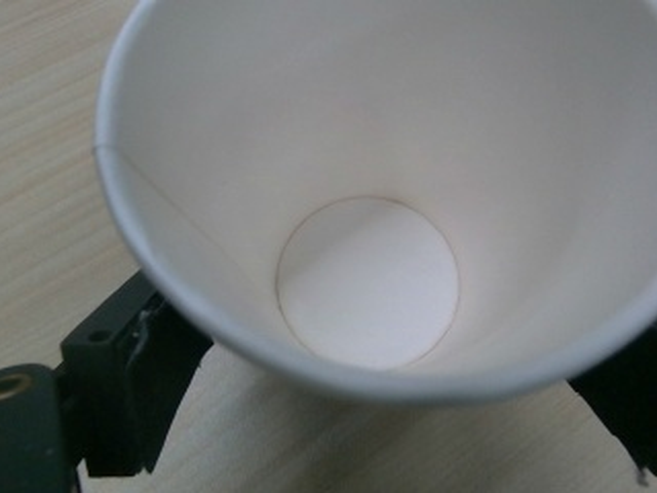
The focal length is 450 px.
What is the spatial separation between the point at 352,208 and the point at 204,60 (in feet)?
0.244

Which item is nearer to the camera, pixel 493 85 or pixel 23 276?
pixel 493 85

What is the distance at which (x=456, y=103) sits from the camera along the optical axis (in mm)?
94

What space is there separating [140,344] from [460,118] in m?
0.076

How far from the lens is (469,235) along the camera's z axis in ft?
0.380

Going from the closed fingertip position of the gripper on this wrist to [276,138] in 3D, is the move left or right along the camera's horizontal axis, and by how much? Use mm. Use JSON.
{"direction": "left", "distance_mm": 21}

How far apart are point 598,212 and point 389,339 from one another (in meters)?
0.065

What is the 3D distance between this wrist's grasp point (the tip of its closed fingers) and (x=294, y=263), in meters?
0.029

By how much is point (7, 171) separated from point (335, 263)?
12.7 cm

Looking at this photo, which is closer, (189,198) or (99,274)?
(189,198)

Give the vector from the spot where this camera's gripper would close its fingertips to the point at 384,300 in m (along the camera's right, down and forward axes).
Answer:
(0.006, 0.008, 0.014)

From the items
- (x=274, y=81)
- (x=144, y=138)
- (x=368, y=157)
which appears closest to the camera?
(x=144, y=138)

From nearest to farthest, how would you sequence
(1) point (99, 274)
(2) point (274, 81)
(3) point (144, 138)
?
(3) point (144, 138), (2) point (274, 81), (1) point (99, 274)

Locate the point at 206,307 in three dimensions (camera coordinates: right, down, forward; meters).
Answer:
(-0.014, 0.007, 0.050)

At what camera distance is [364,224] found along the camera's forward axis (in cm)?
13.9

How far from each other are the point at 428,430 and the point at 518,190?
0.075 meters

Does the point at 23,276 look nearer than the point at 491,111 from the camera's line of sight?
No

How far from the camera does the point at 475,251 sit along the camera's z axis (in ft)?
0.372

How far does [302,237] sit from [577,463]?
0.101 m

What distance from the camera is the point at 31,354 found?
5.44 inches

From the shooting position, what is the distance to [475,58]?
0.085 m

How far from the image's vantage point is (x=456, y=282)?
0.128 m

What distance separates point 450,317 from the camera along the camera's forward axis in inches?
4.83

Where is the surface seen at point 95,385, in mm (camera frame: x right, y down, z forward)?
(-34, 20, 64)

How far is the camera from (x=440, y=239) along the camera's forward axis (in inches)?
5.30

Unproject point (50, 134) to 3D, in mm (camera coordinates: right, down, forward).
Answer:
(-105, -42, 168)

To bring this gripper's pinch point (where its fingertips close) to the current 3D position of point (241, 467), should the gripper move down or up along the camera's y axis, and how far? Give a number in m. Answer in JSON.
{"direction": "down", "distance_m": 0.055}
